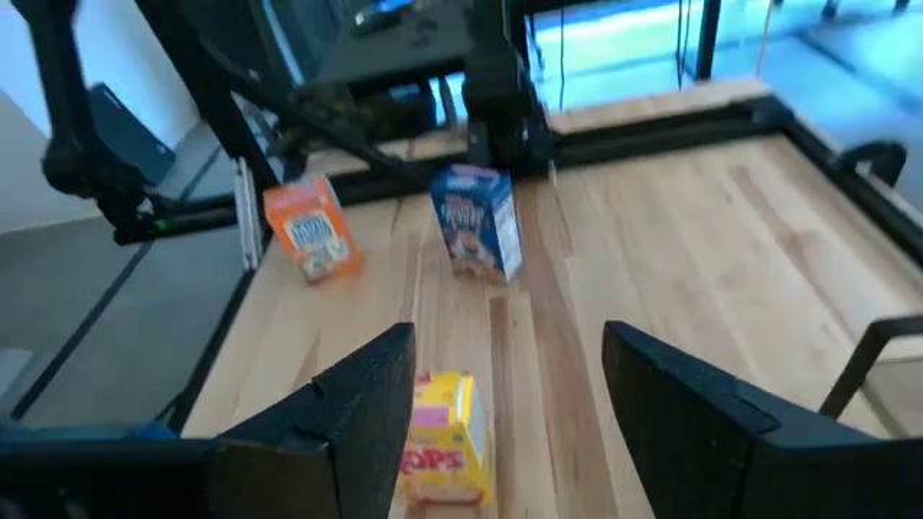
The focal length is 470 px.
How far does the yellow box at pixel (443, 476) lie from the point of view of this shot? -> 0.328 m
How long is the orange box at pixel (306, 218), measured along its longest visible side? -> 0.122 m
Across, is the orange box at pixel (306, 218) bigger than 0.16 m? Write 1 for yes and 0 for no. -> 0
Report the point-to-point distance between the orange box at pixel (306, 218) and the yellow box at pixel (443, 476). -> 0.329 m
Give me the depth of the orange box at pixel (306, 218). -> 0.530 m
